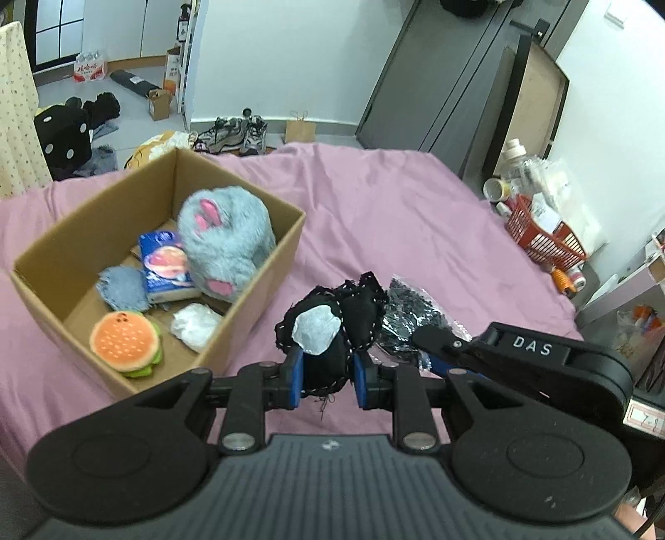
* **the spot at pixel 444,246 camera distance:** 429 mm
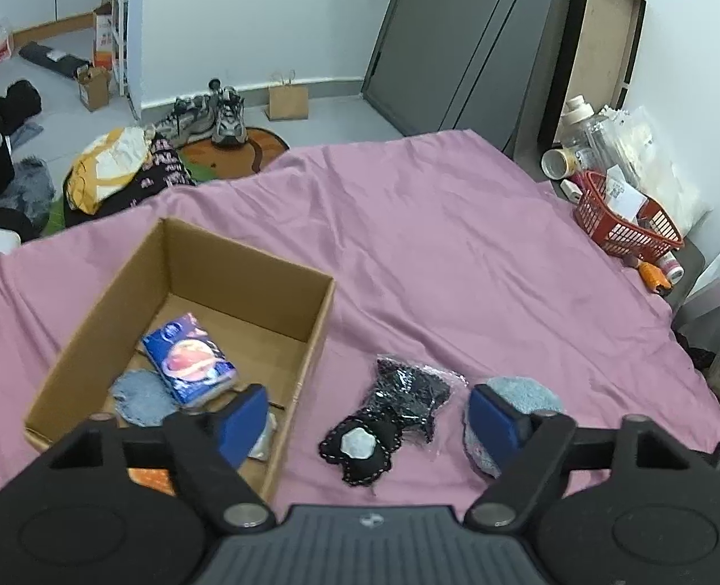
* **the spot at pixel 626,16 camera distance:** 665 mm
